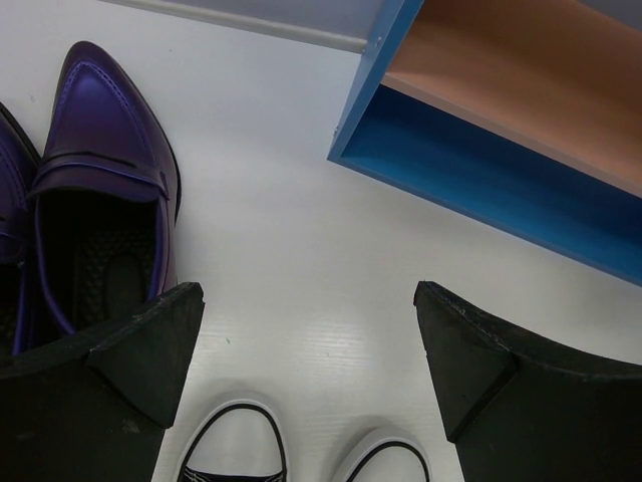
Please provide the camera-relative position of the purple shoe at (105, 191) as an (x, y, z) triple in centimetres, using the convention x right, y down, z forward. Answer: (-15.3, -3.9, 27.3)
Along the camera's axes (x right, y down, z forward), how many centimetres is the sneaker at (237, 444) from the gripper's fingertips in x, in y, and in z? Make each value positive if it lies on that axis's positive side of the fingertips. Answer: (-5.8, 12.9, 13.8)
